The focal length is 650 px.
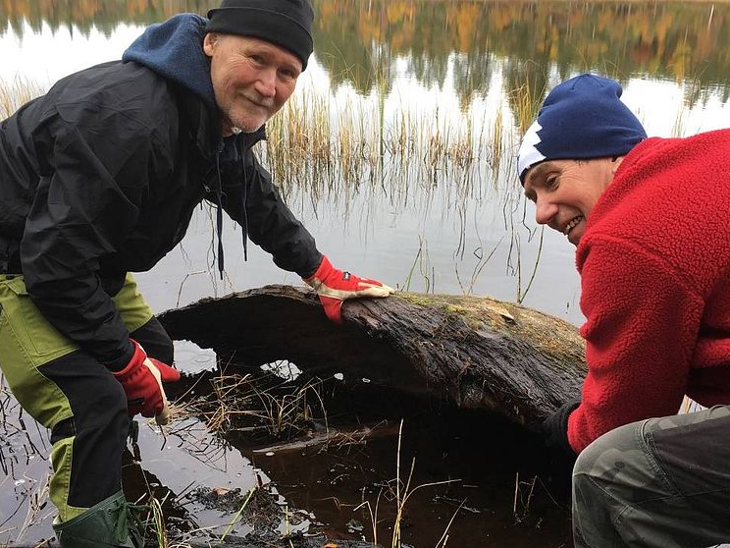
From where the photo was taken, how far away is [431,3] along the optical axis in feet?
83.7

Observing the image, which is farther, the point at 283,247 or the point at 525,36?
the point at 525,36

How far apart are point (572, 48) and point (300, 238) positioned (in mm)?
13783

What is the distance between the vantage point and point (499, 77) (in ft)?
37.9

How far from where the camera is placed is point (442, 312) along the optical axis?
9.85 feet

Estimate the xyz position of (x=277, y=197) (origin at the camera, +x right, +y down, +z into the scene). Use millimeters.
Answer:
(-420, -365, 3156)

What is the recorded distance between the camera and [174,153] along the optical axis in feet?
7.56

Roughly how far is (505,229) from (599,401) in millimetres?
4535

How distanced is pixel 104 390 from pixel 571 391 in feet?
5.95

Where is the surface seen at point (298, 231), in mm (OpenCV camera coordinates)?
(-319, -207, 3182)

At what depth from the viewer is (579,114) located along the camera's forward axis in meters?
1.71

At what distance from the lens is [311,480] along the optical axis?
3006mm

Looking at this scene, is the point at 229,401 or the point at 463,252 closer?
the point at 229,401

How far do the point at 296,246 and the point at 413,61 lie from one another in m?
11.2

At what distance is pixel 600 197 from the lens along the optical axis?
61.5 inches

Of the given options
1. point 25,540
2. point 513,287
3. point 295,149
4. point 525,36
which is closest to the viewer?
point 25,540

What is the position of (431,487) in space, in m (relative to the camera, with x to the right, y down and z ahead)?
(0.30, 0.96, 2.94)

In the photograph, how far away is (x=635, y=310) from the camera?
4.79 ft

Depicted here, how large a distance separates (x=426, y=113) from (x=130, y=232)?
21.9 feet

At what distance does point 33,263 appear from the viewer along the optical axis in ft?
6.87

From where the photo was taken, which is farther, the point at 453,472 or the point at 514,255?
the point at 514,255

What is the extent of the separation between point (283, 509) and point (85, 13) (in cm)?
2369

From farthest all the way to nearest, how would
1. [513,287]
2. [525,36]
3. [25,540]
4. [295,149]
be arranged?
[525,36], [295,149], [513,287], [25,540]
